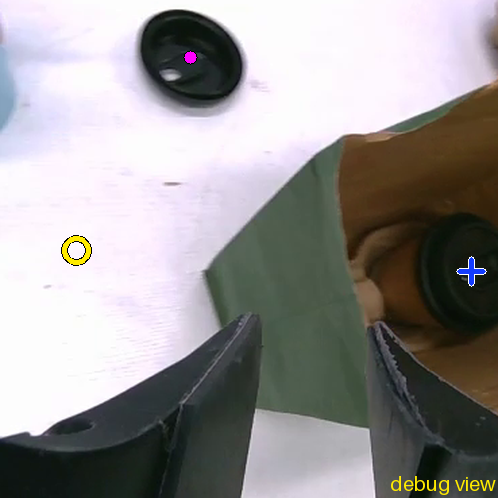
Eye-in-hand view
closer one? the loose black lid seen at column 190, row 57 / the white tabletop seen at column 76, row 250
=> white tabletop
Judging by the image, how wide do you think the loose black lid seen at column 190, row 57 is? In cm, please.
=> 8.9
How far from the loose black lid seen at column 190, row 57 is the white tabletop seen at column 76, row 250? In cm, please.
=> 19.7
